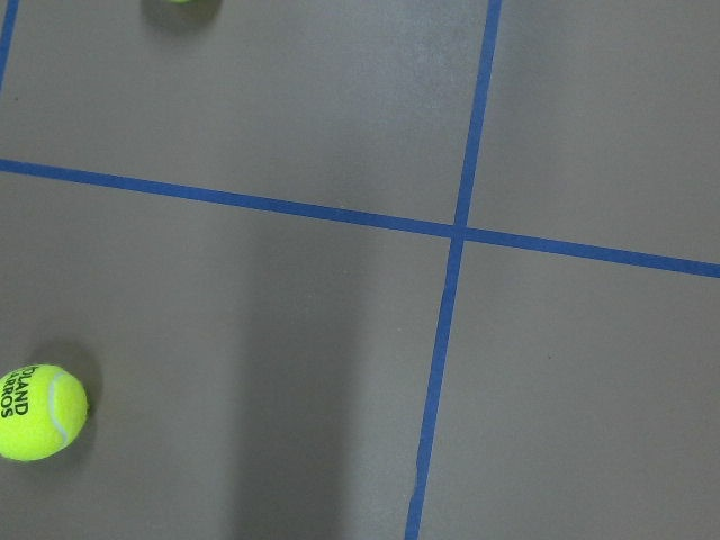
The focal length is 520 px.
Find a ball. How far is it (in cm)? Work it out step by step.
Pixel: (43, 399)
Edges: (43, 365), (43, 458)
Size in the image = 458 - 365 = 93 px
Physical size ~ 6.6 cm
Distance from the camera = focal length * physical size / size in the image = 520 * 6.6 / 93 = 36.9 cm
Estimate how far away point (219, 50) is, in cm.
42.7
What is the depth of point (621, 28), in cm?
40.6
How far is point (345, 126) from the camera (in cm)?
41.7
